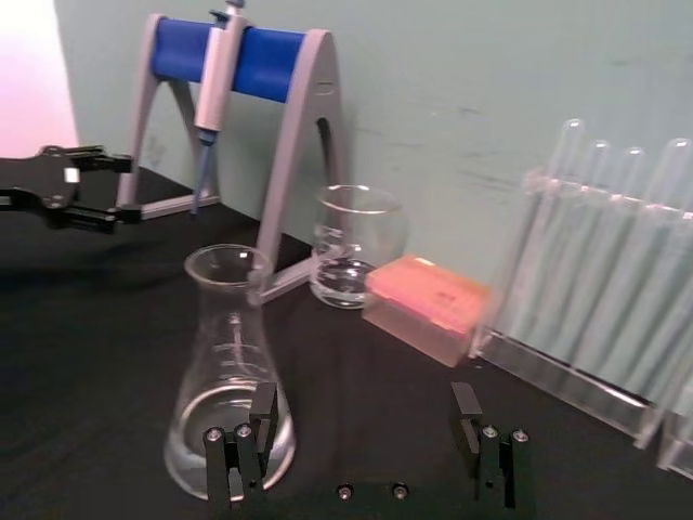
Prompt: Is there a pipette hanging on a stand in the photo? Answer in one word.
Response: Yes

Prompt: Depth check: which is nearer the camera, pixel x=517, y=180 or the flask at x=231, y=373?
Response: The flask at x=231, y=373.

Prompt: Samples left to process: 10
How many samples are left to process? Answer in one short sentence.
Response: There are 10 samples left to process.

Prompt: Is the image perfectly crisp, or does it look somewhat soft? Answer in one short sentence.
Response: The image looks somewhat soft.

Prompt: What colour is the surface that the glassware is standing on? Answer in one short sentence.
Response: The glassware is standing on a black surface.

